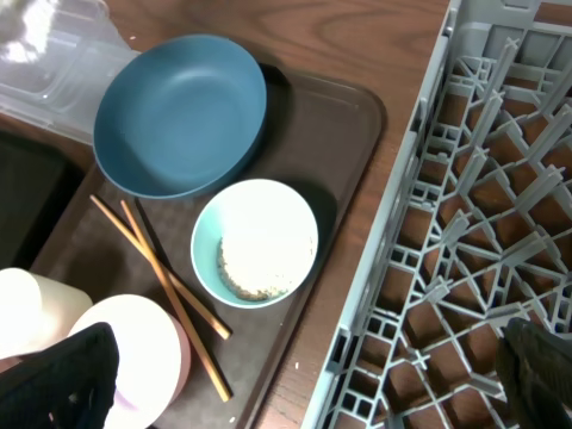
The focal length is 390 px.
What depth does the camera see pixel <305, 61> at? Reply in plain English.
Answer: From the lens, pixel <305, 61> is about 46.6 cm away.
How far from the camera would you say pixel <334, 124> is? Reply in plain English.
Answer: In this image, the depth of pixel <334, 124> is roughly 42.7 cm.
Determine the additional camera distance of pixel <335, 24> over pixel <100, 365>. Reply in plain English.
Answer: With pixel <100, 365> set to zero depth, pixel <335, 24> sits at 38.3 cm.
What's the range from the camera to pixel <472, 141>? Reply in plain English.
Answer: Pixel <472, 141> sits 36.1 cm from the camera.
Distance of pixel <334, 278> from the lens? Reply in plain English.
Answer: The photo places pixel <334, 278> at a depth of 37.4 cm.
